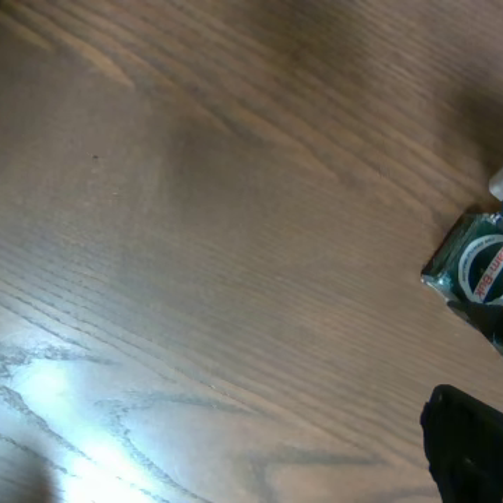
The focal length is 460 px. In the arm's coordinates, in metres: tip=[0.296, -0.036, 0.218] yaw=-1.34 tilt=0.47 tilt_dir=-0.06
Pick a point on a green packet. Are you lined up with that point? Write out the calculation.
Green packet: at (481, 270)
Spot straight below the gripper: (150, 296)
Error right in the image ≈ 0.234 m
Error up in the image ≈ 0.022 m
Image right, in the arm's axes = (cos(yaw), sin(yaw)) = (cos(-1.34), sin(-1.34)) = (0.229, -0.973)
Image up, in the arm's axes = (-sin(yaw), cos(yaw)) = (0.973, 0.229)
Move = error right × image right + error up × image up = 0.234 × (0.229, -0.973) + 0.022 × (0.973, 0.229) = (0.075, -0.223) m
Target = tip + move = (0.296, -0.036) + (0.075, -0.223) = (0.371, -0.259) m
Distance to move = √(0.075² + (-0.223)²) = 0.235 m
Lined up (within 0.02 m)? 0.235 ≥ 0.02, so no
